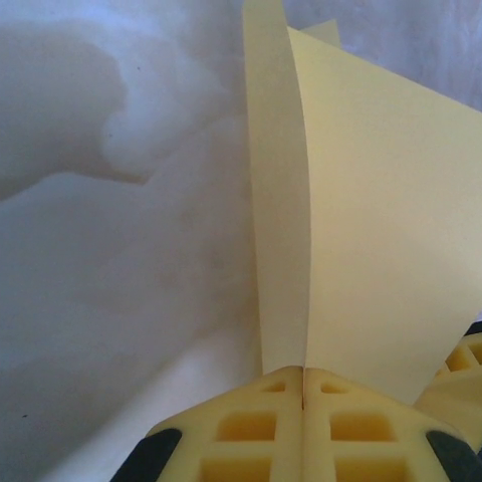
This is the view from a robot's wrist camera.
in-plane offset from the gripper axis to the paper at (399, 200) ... 2.7 cm right, then 3.3 cm up
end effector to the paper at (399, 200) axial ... 3.9 cm
